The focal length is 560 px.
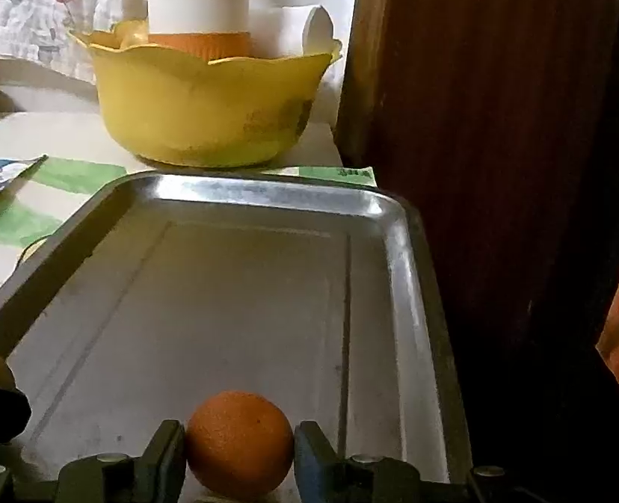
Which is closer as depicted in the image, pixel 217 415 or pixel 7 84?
pixel 217 415

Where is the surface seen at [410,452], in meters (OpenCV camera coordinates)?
(0.038, 0.071, 0.189)

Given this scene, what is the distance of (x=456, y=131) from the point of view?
1.460 ft

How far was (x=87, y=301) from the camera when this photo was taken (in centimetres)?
25.3

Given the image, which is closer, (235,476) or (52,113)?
(235,476)

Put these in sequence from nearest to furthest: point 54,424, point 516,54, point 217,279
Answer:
1. point 54,424
2. point 217,279
3. point 516,54

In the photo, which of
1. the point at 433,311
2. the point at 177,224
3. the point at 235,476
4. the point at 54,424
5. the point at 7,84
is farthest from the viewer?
the point at 7,84

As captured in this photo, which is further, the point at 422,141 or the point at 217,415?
the point at 422,141

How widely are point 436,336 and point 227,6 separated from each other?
11.20 inches

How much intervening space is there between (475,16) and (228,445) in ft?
1.273

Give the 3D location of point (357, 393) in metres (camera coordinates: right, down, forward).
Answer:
(0.020, 0.057, 0.219)

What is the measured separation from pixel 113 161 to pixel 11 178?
90mm

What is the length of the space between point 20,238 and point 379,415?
0.738 feet

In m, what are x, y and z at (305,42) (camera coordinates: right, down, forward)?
(0.000, -0.164, 0.417)

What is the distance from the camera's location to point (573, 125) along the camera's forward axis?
1.481ft

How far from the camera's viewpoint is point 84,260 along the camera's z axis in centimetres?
28.4

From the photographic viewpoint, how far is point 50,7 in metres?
0.459

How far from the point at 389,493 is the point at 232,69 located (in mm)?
312

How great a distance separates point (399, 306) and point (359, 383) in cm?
5.6

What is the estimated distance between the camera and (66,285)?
260 millimetres

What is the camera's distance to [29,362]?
0.207m

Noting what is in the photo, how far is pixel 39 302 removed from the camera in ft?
0.790

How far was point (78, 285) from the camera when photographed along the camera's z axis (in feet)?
0.866
